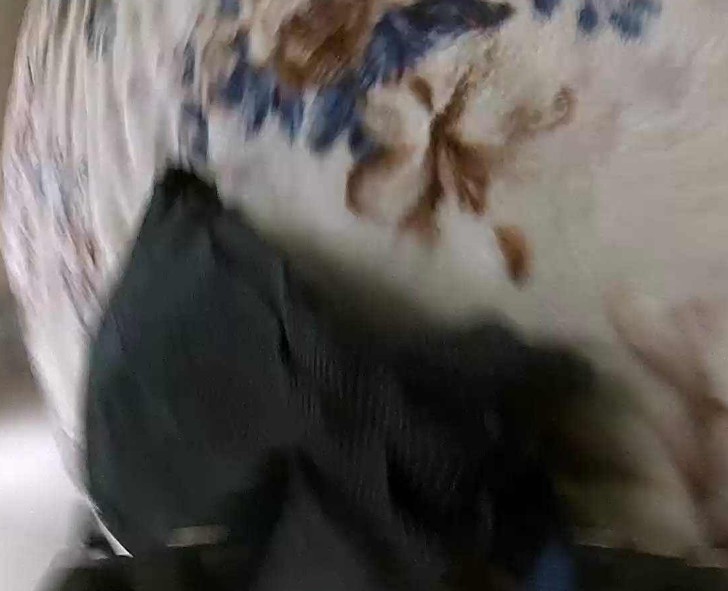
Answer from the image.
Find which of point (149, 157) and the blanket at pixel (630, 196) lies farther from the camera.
point (149, 157)
